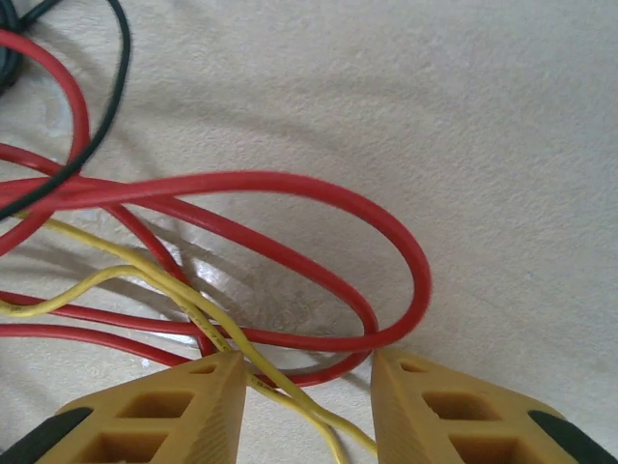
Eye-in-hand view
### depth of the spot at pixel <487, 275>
8.8 centimetres

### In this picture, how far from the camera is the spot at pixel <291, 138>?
8.5 centimetres

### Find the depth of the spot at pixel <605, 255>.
8.3 centimetres

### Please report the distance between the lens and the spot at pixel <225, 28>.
8.0 centimetres

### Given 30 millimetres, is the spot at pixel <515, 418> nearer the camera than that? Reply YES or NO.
NO

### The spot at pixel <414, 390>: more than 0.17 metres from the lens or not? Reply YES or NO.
NO

